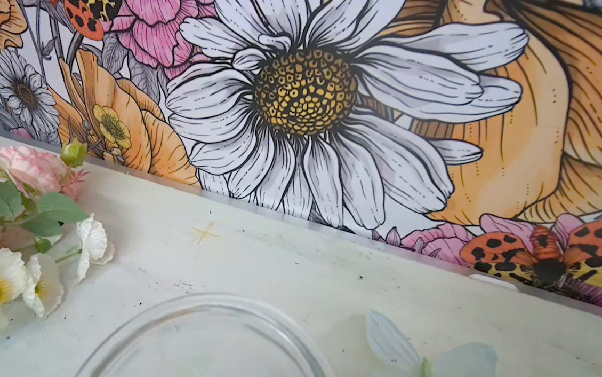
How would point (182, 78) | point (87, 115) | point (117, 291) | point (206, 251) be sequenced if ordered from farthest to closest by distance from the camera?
point (87, 115)
point (182, 78)
point (206, 251)
point (117, 291)

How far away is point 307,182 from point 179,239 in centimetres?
15.6

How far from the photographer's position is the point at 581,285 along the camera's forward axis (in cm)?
36.7

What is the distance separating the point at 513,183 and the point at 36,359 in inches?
17.21

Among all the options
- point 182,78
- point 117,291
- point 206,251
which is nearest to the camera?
point 117,291

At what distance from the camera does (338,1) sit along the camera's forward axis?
31.0cm

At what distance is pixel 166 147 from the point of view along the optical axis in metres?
0.468

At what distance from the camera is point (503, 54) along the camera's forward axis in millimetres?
292

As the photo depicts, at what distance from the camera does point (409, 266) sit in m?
0.371

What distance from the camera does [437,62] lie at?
0.308 meters

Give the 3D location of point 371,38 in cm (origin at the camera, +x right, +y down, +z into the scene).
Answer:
(5.2, -10.8, 31.6)

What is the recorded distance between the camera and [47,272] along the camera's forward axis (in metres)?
0.303

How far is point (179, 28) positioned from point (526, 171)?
337mm

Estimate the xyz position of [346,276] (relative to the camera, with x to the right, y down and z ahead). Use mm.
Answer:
(43, 84, 357)

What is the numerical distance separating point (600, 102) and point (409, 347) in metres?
0.210

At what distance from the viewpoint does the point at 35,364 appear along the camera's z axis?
265mm

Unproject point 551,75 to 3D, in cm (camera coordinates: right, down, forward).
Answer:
(16.9, -6.9, 28.9)

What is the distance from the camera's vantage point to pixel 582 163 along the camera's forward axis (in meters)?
0.311

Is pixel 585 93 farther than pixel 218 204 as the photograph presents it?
No

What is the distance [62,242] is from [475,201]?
43.2 cm

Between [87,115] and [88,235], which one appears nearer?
[88,235]

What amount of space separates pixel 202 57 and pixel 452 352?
34.8 cm
